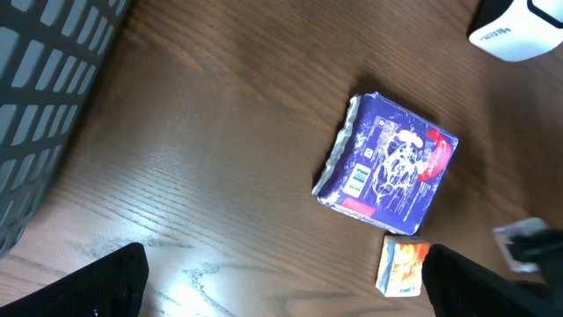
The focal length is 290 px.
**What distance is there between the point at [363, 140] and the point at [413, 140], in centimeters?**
Looks like 5.7 centimeters.

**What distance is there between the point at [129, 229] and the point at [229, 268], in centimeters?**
Looks like 11.8 centimeters.

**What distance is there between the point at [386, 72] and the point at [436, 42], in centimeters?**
Looks like 8.1 centimeters.

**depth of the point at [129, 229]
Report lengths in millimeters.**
Estimated at 303 millimeters.

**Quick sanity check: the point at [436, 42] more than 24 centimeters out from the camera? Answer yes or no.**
yes

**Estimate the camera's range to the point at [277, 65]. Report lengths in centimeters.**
Maybe 31.6 centimeters.

